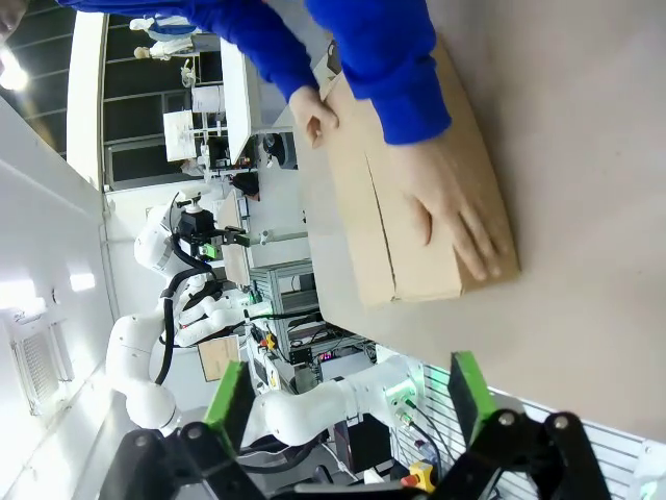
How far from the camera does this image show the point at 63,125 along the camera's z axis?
3.774 m

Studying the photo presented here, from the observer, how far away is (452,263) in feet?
1.294

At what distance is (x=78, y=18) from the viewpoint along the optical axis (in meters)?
3.533

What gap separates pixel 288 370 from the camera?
8.567 ft

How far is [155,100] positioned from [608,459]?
554.0 cm

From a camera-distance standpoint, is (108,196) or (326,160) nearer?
(326,160)

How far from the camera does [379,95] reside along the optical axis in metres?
0.326

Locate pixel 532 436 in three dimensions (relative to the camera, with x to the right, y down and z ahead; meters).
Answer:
(0.057, 0.051, 0.089)

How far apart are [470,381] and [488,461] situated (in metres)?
0.035

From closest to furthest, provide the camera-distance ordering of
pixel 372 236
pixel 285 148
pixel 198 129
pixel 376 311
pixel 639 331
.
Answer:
pixel 639 331
pixel 372 236
pixel 376 311
pixel 285 148
pixel 198 129

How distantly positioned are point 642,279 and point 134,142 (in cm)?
533.9

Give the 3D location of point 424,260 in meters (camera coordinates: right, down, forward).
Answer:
(0.107, 0.002, 0.439)

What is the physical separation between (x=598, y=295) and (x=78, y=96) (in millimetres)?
5460

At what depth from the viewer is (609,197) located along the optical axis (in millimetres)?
295

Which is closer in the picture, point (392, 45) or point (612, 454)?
point (392, 45)

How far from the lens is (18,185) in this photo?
2001 mm

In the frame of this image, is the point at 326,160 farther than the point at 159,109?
No

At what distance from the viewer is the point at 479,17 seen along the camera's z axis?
0.387 metres

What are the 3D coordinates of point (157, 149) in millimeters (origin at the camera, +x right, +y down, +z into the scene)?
(-2380, -1484, 4561)

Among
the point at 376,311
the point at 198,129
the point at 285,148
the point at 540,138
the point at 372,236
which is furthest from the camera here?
the point at 198,129

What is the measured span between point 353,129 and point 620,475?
689 mm

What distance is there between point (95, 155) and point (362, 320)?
469.3 centimetres

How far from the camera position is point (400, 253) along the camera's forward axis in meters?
0.484
